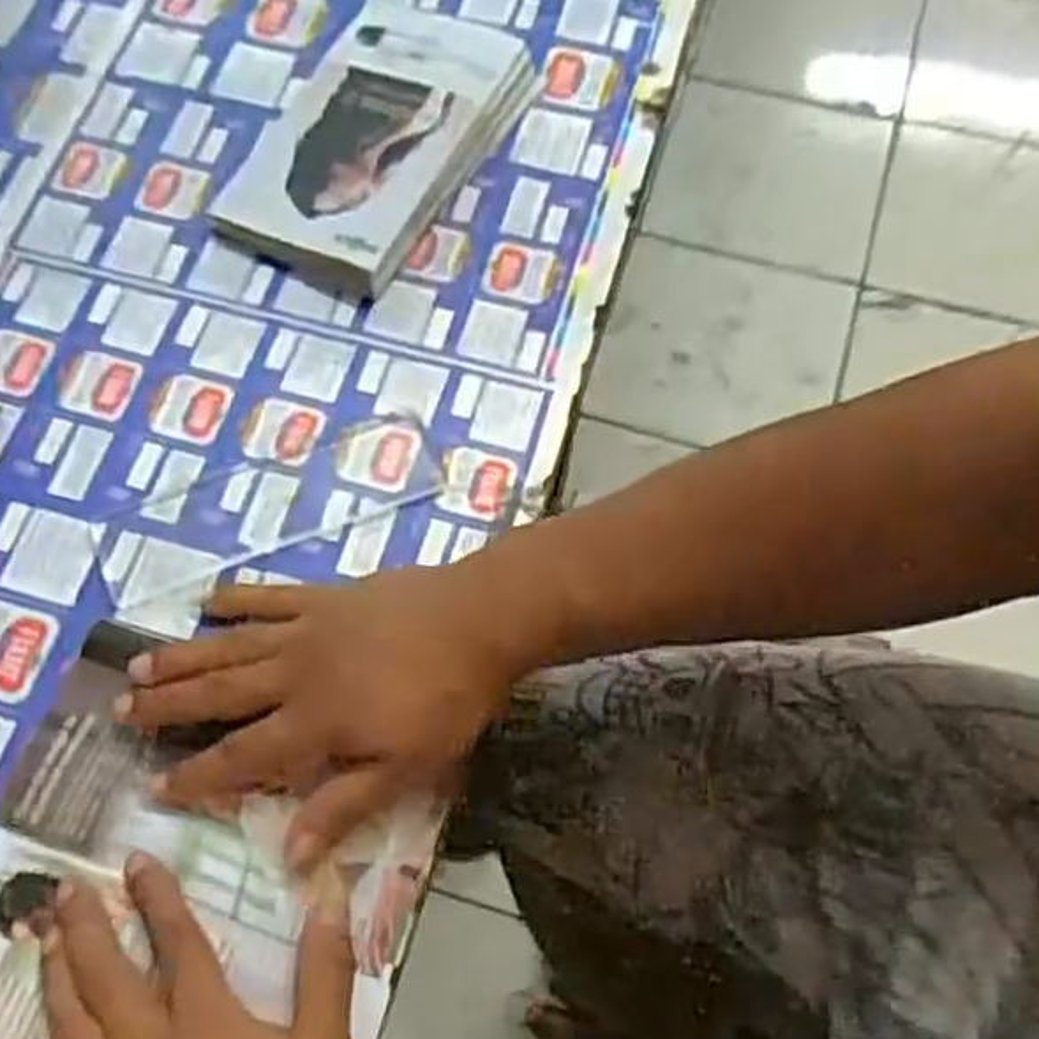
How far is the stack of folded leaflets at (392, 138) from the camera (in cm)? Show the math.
Opposite edges: (468, 22), (281, 263)
Actual span: about 16.7 cm
Span in pixels = sqrt((468 - 281)^2 + (263 - 22)^2) = 305 px
Focal length: about 1150 px
Depth = focal length * actual span / span in pixels = 1150 * 16.7 / 305 = 63.0 cm
